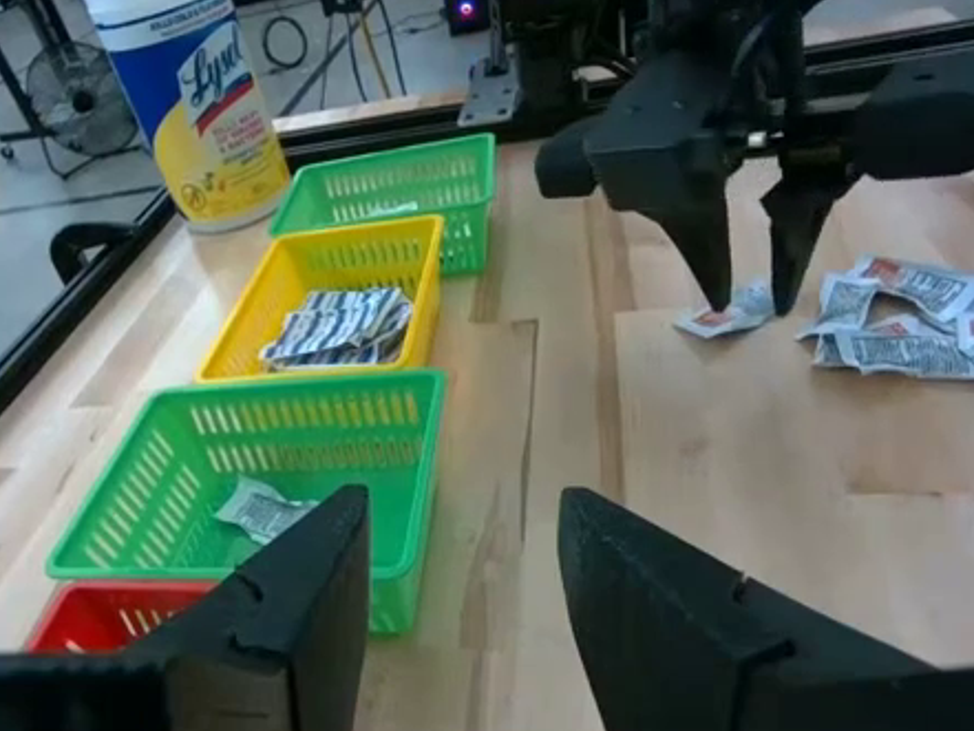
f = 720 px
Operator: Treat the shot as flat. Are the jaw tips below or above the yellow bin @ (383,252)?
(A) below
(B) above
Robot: (A)
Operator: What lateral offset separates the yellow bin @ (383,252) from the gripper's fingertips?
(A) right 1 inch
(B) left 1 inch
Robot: (B)
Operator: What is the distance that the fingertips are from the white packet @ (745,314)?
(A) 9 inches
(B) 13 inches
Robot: (B)
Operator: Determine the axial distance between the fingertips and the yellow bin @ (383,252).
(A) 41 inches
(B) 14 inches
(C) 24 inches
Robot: (B)
